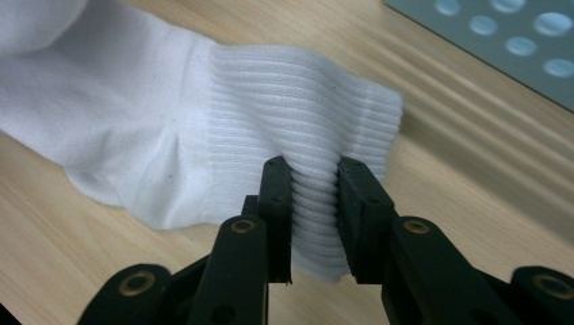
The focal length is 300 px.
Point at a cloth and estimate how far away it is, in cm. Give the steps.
Pixel: (160, 110)
Edges: (157, 227), (212, 40)
Size in pixels = sqrt((212 - 157)**2 + (227 - 40)**2) = 195 px
Real size ~ 8.2 cm
Distance = focal length * real size / size in pixels = 300 * 8.2 / 195 = 12.6 cm
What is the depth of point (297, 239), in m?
0.094
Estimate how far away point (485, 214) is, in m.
0.125
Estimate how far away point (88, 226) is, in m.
0.152
